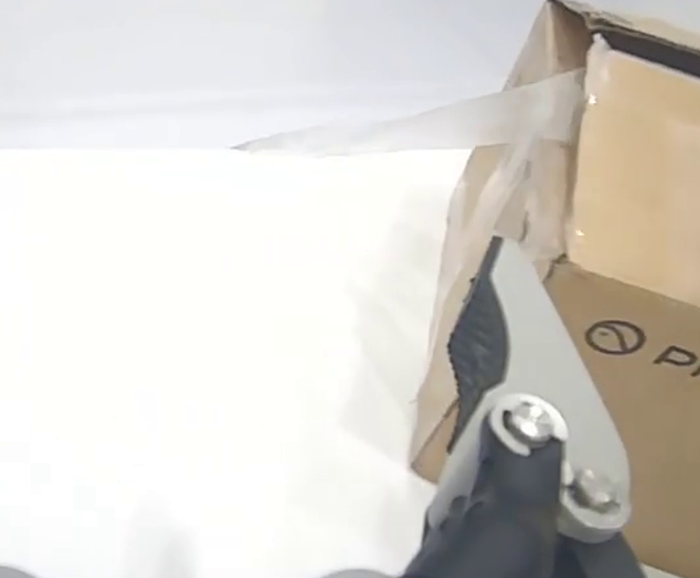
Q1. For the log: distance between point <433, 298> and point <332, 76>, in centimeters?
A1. 144.0 centimeters

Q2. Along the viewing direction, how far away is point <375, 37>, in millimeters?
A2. 1936 millimeters

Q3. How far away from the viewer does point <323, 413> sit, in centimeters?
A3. 36.2 centimeters

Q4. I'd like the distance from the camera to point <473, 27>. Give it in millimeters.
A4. 2122 millimeters

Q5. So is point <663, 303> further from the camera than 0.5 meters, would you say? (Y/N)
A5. N

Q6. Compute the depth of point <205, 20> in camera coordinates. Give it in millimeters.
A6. 1804 millimeters

